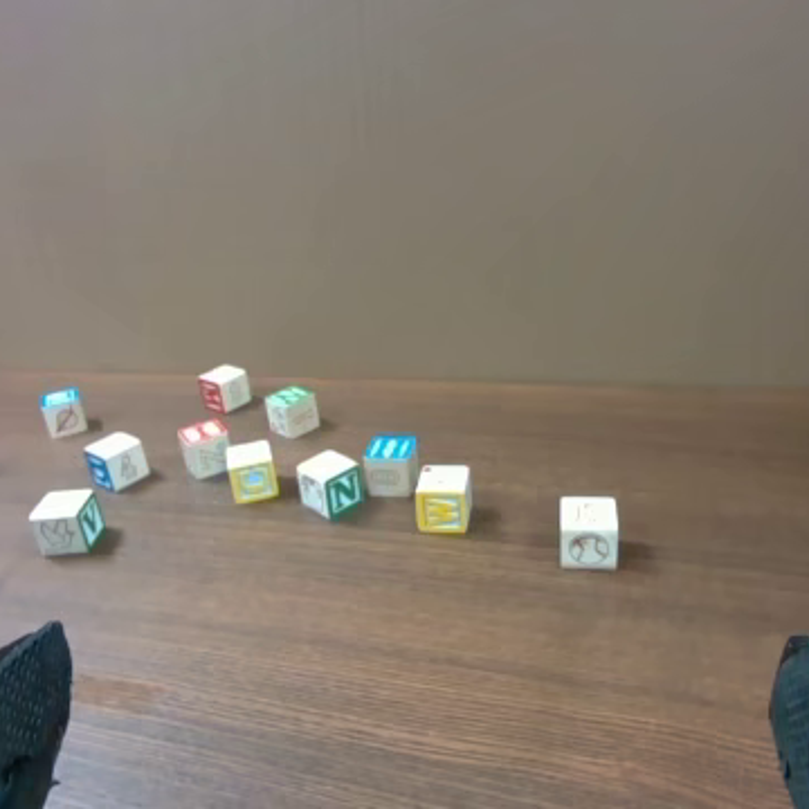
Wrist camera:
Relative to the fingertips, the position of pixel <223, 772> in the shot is lower.
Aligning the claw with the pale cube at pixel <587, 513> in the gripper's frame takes 9 centimeters right and 15 centimeters down.
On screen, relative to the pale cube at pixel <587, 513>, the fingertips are lower.
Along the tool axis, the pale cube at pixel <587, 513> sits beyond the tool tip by 27 centimeters.
